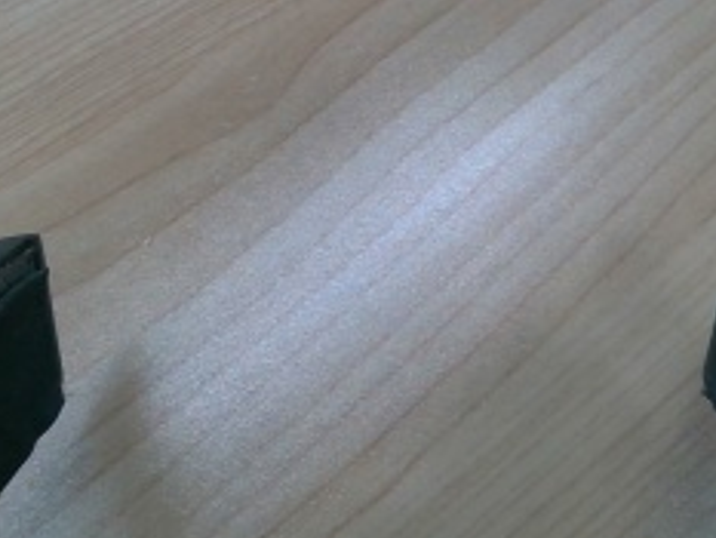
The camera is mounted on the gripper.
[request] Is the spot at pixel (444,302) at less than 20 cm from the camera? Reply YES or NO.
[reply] YES
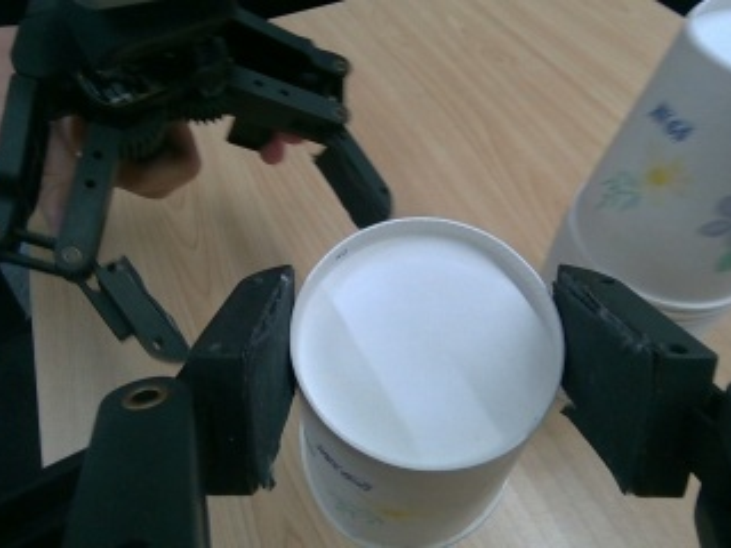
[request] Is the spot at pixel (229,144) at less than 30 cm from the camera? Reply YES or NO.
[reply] NO
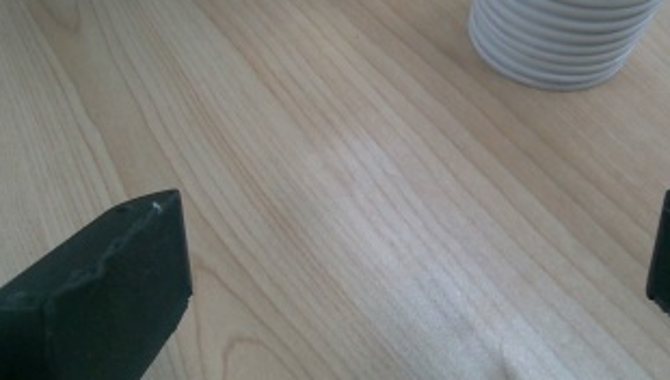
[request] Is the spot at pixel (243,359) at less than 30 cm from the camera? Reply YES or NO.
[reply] YES
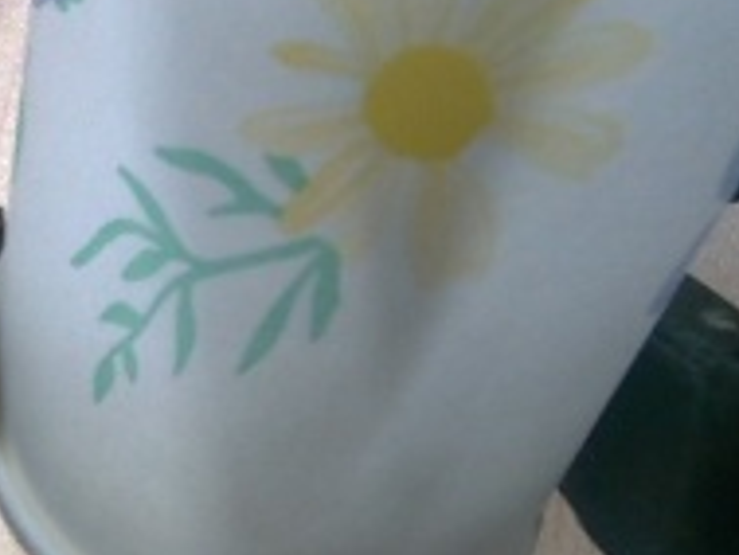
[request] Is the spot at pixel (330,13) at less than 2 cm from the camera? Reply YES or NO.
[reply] NO
